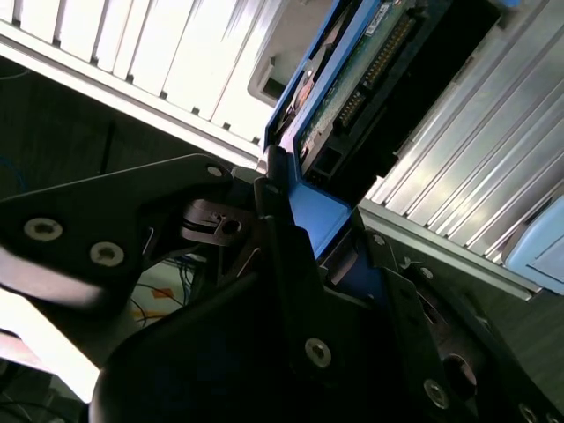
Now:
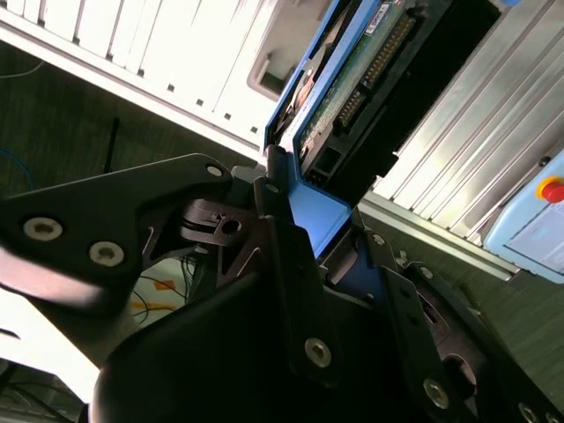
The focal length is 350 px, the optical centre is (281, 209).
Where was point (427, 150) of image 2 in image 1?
[445, 163]
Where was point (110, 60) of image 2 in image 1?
[95, 65]
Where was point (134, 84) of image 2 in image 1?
[122, 91]
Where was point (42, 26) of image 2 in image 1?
[18, 27]
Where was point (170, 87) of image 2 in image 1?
[163, 94]
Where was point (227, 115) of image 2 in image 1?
[226, 125]
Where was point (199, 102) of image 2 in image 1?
[195, 111]
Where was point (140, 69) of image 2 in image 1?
[129, 74]
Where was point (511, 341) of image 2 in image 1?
[517, 348]
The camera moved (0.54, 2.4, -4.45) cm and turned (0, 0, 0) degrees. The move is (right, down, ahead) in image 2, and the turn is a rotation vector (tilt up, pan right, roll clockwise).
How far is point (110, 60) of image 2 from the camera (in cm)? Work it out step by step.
Match in image 1: (95, 65)
Lens distortion: small
Corrected for the turn = (95, 65) rotated by (0, 0, 0) degrees = (95, 65)
Shift in x = 95 - 110 = -15 px
Pixels from centre = 95 - 281 = -186 px
Depth = (focal length * move right - pixels from centre * move ahead) / shift = (350 * 0.54 - (-186) * (-4.45)) / (-15) = (189 - 827.7) / (-15) = -638.7 / (-15) = 42.6 cm
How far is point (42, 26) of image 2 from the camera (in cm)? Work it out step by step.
Match in image 1: (18, 27)
Lens distortion: small
Corrected for the turn = (18, 27) rotated by (0, 0, 0) degrees = (18, 27)
Shift in x = 18 - 42 = -24 px
Pixels from centre = 18 - 281 = -263 px
Depth = (focal length * move right - pixels from centre * move ahead) / shift = (350 * 0.54 - (-263) * (-4.45)) / (-24) = (189 - 1170.35) / (-24) = -981.35 / (-24) = 40.9 cm
